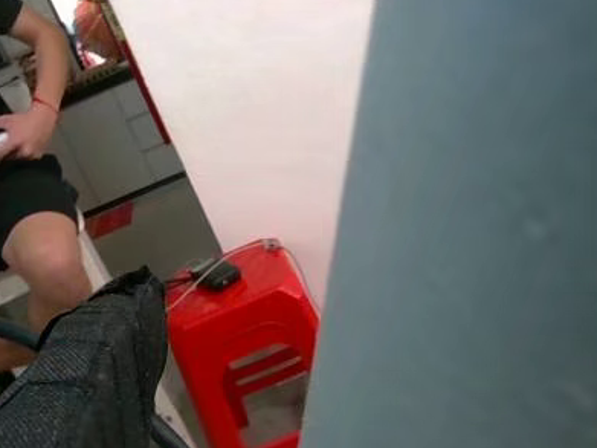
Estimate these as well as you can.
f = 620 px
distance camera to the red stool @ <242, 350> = 100 cm.
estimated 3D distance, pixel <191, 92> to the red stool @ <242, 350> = 44 cm.
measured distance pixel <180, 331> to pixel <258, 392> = 20 cm.
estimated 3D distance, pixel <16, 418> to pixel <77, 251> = 105 cm.
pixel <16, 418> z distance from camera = 7 cm.
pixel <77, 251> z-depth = 105 cm.
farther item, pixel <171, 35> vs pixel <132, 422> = Pixel <171, 35>.
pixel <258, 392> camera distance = 108 cm.
